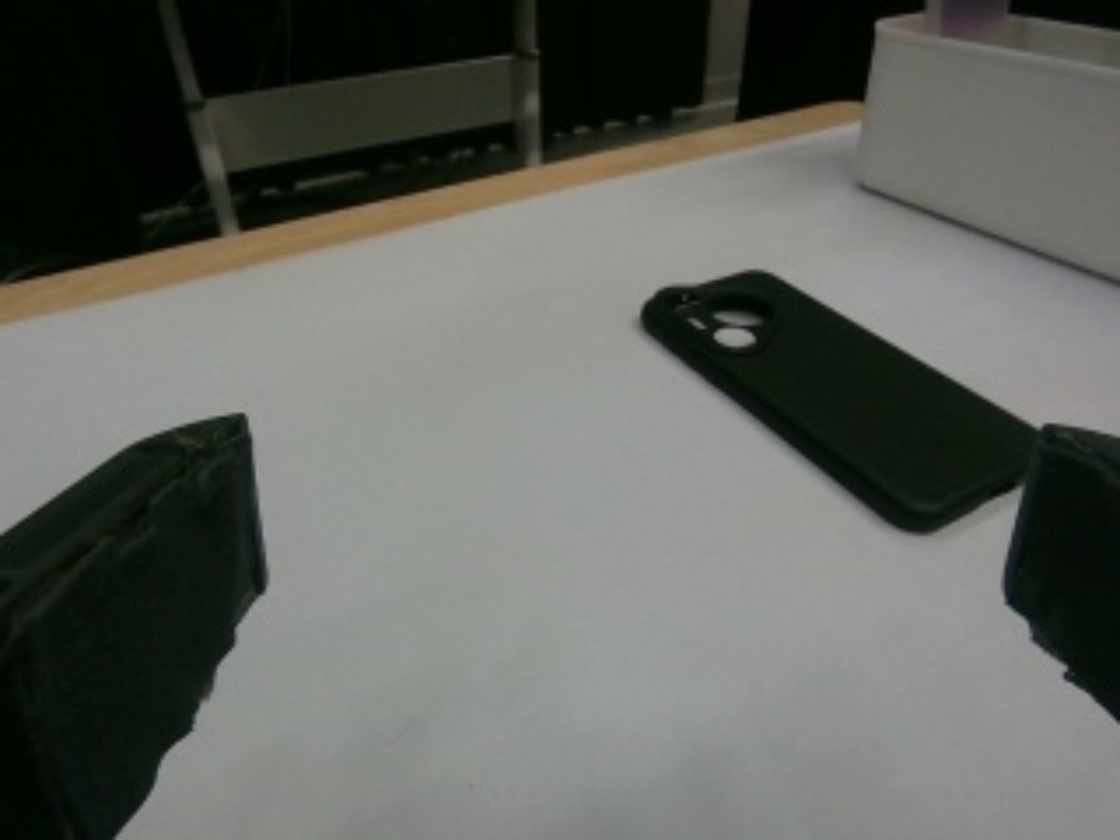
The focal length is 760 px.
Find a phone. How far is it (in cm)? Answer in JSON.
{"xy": [838, 397], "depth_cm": 29.0}
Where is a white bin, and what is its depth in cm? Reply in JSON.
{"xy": [1083, 159], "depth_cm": 37.1}
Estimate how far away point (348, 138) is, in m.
1.689
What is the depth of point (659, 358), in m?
0.329
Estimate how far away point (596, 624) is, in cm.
21.8
